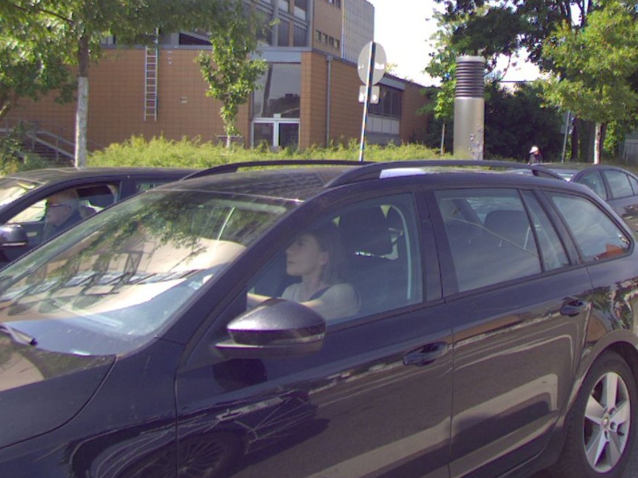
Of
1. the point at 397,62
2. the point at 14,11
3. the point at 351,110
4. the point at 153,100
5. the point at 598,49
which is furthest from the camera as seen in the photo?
the point at 397,62

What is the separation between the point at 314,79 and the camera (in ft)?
88.5

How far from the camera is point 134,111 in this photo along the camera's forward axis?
94.0 feet

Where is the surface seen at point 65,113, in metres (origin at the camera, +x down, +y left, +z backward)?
(-5.00, 10.48, -29.44)

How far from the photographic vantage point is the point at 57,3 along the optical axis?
7.69 m

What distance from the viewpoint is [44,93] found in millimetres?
29575

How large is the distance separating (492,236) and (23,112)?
29834mm

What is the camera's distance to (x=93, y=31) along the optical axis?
810 centimetres

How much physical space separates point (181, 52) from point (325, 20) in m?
35.0

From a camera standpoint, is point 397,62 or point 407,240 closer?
point 407,240

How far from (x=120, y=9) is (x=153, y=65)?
22025 millimetres

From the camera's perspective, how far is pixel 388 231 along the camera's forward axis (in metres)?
4.34

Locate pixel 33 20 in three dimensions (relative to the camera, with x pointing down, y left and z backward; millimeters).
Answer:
(-2241, 3032, -7482)

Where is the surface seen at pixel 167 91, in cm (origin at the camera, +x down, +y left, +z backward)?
(-567, 602, -2817)

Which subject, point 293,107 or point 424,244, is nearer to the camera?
point 424,244

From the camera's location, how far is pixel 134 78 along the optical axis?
28508 millimetres

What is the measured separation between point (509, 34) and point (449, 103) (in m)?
20.2

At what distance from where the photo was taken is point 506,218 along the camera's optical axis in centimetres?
349

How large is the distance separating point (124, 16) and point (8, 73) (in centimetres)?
1839

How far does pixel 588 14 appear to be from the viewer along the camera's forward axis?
15330mm

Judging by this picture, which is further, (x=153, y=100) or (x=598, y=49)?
(x=153, y=100)

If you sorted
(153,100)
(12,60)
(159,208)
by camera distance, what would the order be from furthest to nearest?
(153,100) > (12,60) > (159,208)

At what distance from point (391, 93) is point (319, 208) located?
34767mm
